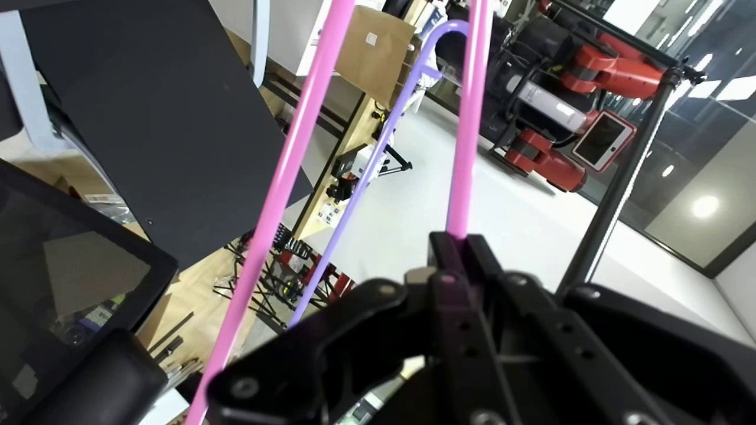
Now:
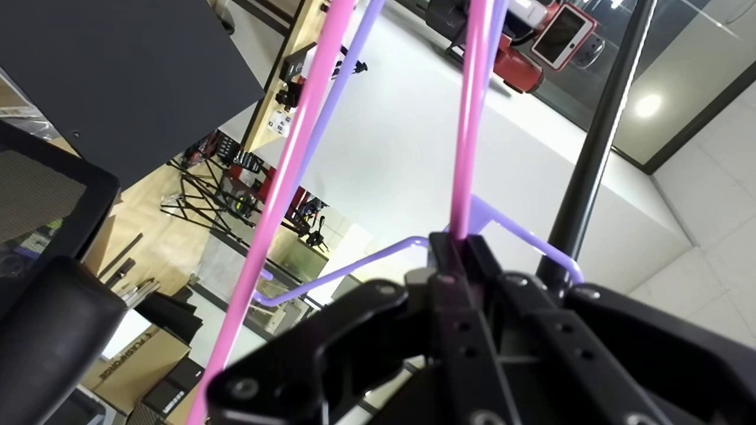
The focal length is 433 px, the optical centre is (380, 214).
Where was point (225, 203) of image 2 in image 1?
[273, 287]
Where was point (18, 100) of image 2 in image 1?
[107, 188]
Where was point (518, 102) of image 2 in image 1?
[562, 199]
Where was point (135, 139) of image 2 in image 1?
[197, 227]
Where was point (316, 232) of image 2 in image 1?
hidden
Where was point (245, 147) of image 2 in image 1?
[296, 234]
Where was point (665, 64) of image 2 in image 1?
[719, 167]
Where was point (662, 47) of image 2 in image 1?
[714, 151]
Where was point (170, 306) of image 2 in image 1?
hidden
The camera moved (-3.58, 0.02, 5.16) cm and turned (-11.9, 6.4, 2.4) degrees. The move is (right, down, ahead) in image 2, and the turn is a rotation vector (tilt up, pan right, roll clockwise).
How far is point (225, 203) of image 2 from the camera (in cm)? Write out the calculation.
Same point in image 1: (273, 287)
Lens distortion: small
Without the rotation = (273, 287) rotated by (11.9, -6.4, -2.4) degrees = (223, 203)
Parallax in x = 223 - 225 = -2 px, too small to triangulate
Estimated depth ≈ 340.4 cm
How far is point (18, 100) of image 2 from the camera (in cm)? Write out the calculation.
Same point in image 1: (107, 188)
Lens distortion: small
Without the rotation = (107, 188) rotated by (11.9, -6.4, -2.4) degrees = (20, 103)
Parallax in y = 103 - 100 = 3 px, too small to triangulate
Estimated depth ≈ 151.7 cm
